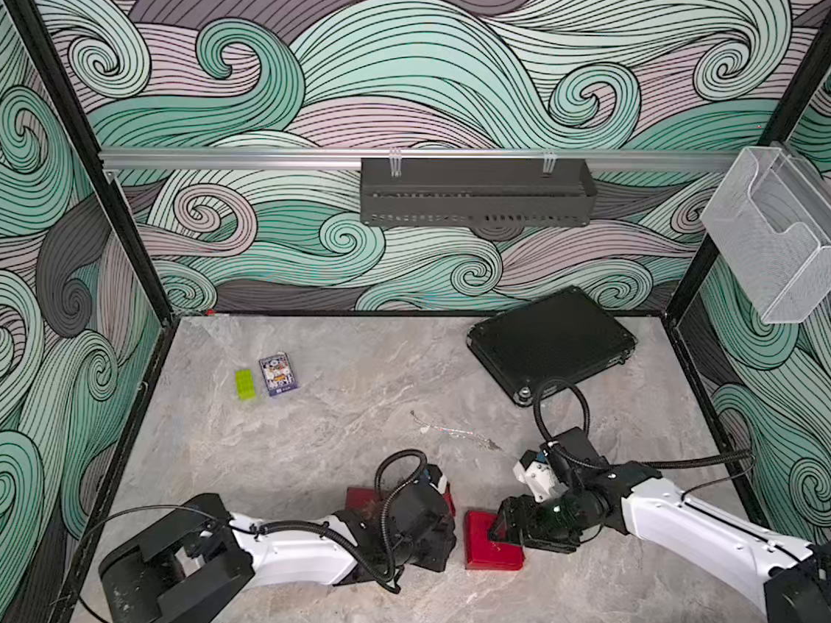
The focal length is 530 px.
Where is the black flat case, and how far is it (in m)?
(536, 363), 1.084 m
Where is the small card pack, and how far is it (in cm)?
(278, 374), 110.4 cm
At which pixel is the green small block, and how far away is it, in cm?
(246, 386), 108.7 cm
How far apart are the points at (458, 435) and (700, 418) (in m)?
0.49
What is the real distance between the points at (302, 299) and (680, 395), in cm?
84.0
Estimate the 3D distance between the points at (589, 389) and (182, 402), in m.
0.83
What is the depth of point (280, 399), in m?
1.09
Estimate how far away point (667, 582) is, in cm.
85.0
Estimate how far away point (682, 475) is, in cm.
97.3
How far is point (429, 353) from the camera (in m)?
1.17
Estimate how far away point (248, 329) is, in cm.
121.8
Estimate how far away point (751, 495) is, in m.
1.00
